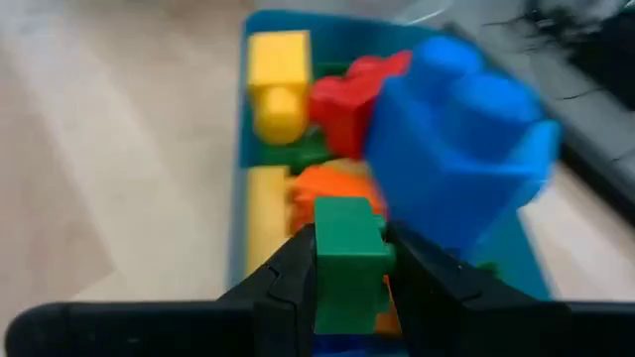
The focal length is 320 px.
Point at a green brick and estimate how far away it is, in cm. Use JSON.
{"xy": [346, 263], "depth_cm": 8.5}
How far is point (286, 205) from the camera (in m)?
0.145
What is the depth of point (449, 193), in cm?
10.4
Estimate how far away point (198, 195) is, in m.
0.191
